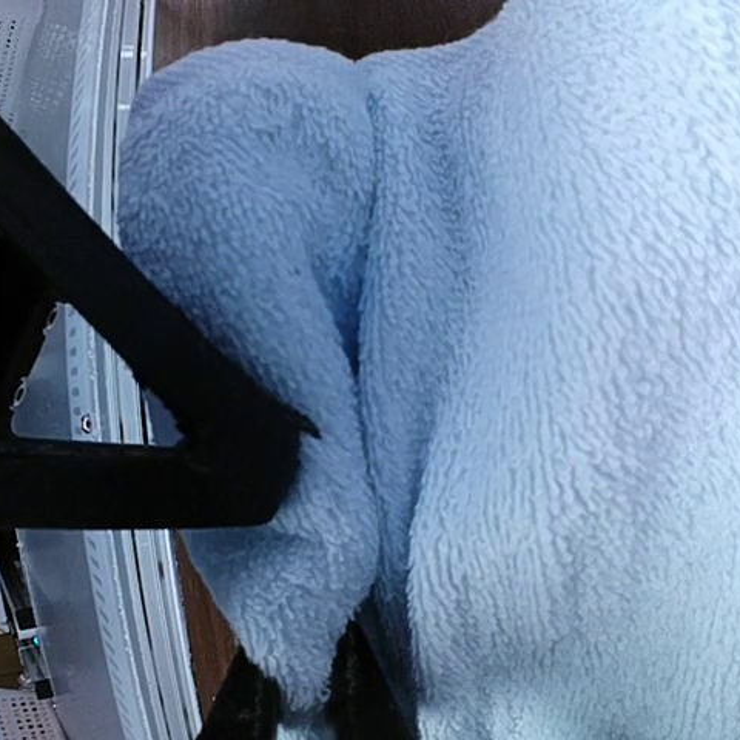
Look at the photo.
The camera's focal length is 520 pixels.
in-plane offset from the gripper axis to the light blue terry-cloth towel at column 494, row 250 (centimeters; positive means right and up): (2.6, 7.4)
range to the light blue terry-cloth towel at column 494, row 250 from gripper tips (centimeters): 7.9
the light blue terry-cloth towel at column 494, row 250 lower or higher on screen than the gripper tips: higher
